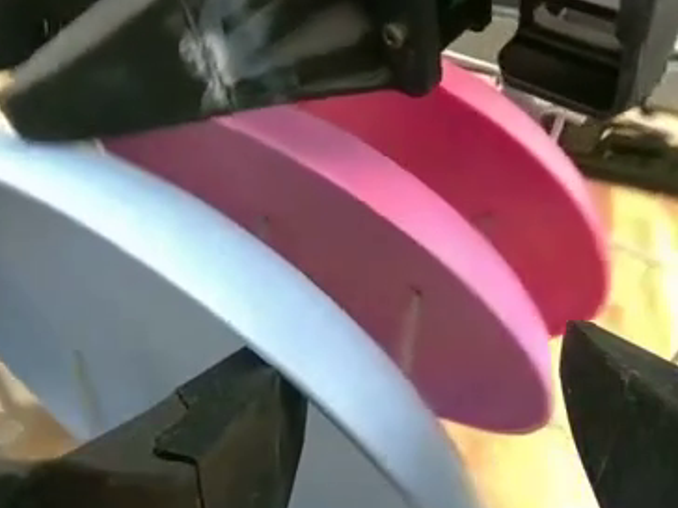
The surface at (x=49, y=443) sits 30.1 cm from the camera.
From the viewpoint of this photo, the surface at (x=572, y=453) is 31.3 cm away.
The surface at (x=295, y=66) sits 11.4 cm from the camera.
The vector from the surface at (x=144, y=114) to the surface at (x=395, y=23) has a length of 4.9 cm.
